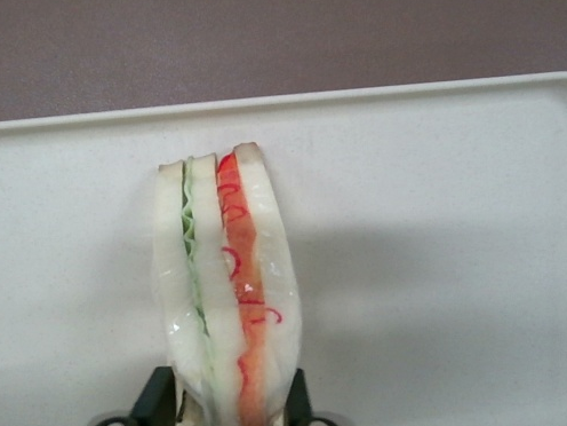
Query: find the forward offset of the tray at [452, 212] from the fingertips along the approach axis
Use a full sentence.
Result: Along the gripper's pointing direction, the tray at [452, 212] lies ahead of the fingertips by 2.4in.
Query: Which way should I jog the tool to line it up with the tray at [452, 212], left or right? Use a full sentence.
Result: To center on the tray at [452, 212], the arm must translate right.
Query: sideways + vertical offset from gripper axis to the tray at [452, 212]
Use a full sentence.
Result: The sideways and vertical offset from the gripper's axis to the tray at [452, 212] is 4.1in to the right and 2.4in up.
